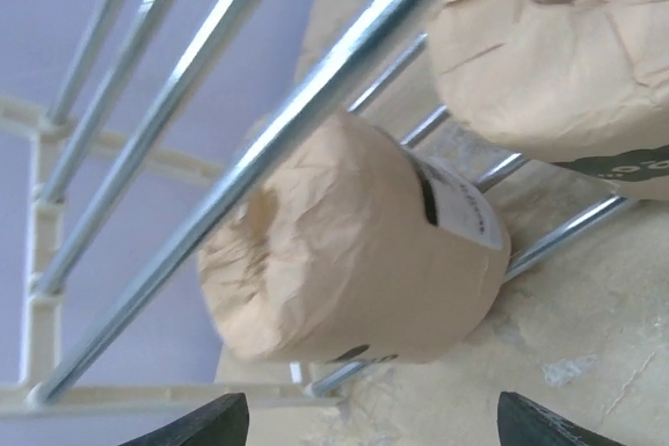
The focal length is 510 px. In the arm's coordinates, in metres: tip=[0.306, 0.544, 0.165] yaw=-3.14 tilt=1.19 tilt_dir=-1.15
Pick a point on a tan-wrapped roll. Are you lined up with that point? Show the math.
Tan-wrapped roll: pixel (351, 263)
Where the gripper would land if it went straight down: (583, 404)
Offset right in the image ≈ -0.012 m
Offset up in the image ≈ 0.044 m
Image right, in the arm's axes = (cos(yaw), sin(yaw)) = (cos(-3.14), sin(-3.14)) = (-1.000, -0.002)
Image up, in the arm's axes = (-sin(yaw), cos(yaw)) = (0.002, -1.000)
Move = offset right * image right + offset up * image up = -0.012 * (-1.000, -0.002) + 0.044 * (0.002, -1.000) = (0.012, -0.044) m
New position = tip + move = (0.306, 0.544) + (0.012, -0.044) = (0.318, 0.500) m
Distance to move = sqrt(0.012^2 + (-0.044)^2) = 0.046 m
Lined up (within 0.02 m)? 0.046 >= 0.02, so no
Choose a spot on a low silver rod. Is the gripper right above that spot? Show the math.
Low silver rod: pixel (267, 152)
Where the gripper would land if it went straight down: (583, 404)
Offset right in the image ≈ 0.012 m (measured parallel to the ground, though from here the point appears left of the landing spot)
Offset up in the image ≈ 0.057 m
Image right, in the arm's axes = (cos(yaw), sin(yaw)) = (cos(-3.14), sin(-3.14)) = (-1.000, -0.002)
Image up, in the arm's axes = (-sin(yaw), cos(yaw)) = (0.002, -1.000)
Move = offset right * image right + offset up * image up = 0.012 * (-1.000, -0.002) + 0.057 * (0.002, -1.000) = (-0.012, -0.057) m
New position = tip + move = (0.306, 0.544) + (-0.012, -0.057) = (0.294, 0.487) m
Distance to move = sqrt((-0.012)^2 + (-0.057)^2) = 0.058 m
Lined up (within 0.02 m)? 0.058 >= 0.02, so no
